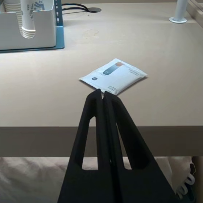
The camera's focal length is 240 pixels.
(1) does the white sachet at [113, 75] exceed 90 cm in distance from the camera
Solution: No
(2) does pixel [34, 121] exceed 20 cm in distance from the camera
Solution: Yes
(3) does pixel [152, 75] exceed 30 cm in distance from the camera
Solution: Yes
